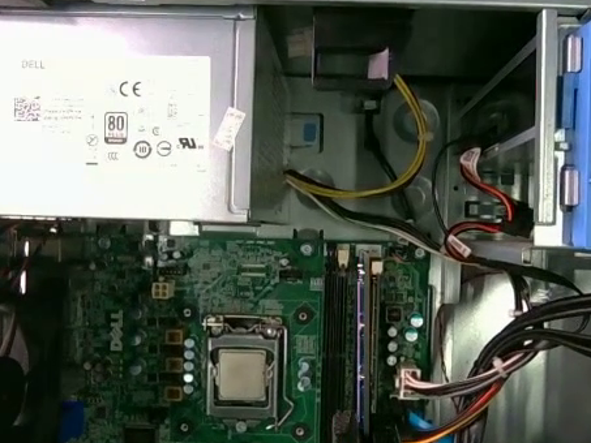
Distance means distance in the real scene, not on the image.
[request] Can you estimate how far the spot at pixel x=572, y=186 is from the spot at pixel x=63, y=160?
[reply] 18.8cm
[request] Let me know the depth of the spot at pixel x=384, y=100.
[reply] 34.1cm
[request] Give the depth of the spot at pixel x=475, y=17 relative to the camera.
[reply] 19.2cm
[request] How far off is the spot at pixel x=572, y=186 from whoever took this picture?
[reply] 17.7cm
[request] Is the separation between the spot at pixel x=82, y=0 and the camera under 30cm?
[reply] yes
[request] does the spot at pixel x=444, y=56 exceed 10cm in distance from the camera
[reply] yes
